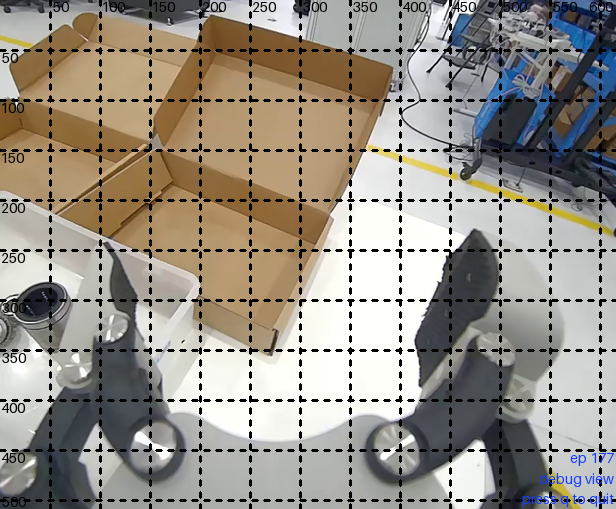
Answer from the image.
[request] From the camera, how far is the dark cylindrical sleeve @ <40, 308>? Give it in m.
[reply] approx. 0.335 m
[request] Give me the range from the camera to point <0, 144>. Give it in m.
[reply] approx. 0.535 m
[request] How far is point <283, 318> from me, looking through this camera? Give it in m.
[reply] approx. 0.345 m
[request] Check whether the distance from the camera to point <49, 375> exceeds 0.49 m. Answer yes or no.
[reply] no
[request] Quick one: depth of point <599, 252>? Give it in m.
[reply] approx. 1.688 m
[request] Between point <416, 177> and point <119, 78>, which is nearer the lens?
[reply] point <119, 78>
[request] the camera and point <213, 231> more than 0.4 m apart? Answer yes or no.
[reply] yes
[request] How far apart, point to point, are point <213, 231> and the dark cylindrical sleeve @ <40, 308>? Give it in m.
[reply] approx. 0.240 m
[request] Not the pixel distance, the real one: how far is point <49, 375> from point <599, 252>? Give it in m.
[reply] approx. 2.260 m
